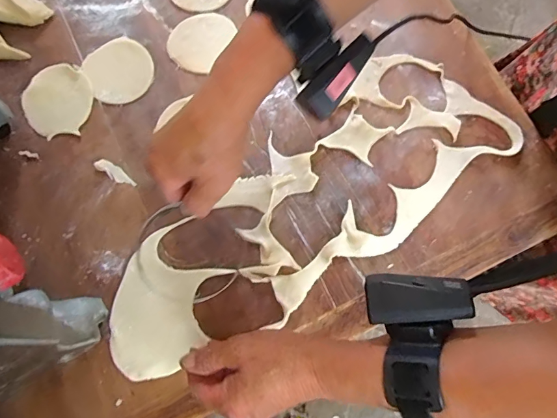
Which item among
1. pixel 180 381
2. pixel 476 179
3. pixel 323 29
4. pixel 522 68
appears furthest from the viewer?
pixel 522 68

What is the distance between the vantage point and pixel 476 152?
46.8 cm

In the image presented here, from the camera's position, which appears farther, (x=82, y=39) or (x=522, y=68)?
(x=522, y=68)

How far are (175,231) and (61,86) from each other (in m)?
0.221

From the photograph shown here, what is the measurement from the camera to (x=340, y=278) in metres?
0.424

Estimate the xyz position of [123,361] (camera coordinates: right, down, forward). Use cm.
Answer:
(-15.2, 14.9, 39.4)

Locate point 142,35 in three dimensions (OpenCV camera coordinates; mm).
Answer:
(-165, -211, 491)

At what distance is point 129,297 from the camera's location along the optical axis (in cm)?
41.1

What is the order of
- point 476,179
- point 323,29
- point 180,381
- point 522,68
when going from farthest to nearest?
point 522,68
point 476,179
point 180,381
point 323,29

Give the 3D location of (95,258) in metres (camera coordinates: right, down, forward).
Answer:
(-0.191, 0.051, 0.421)

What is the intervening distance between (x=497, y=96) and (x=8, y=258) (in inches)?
20.50

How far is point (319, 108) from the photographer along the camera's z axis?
1.023 feet

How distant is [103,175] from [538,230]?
0.482 meters

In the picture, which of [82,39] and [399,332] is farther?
[82,39]

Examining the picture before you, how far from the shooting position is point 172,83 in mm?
476

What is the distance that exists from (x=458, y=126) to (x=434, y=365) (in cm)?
30.8

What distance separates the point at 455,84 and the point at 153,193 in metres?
0.375

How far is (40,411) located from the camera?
1.252 ft

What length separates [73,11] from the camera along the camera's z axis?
49.6cm

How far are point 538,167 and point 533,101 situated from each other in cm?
8.5

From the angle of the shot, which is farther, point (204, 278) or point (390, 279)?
point (204, 278)

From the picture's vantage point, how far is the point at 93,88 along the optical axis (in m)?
0.465

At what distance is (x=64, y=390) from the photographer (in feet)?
1.279
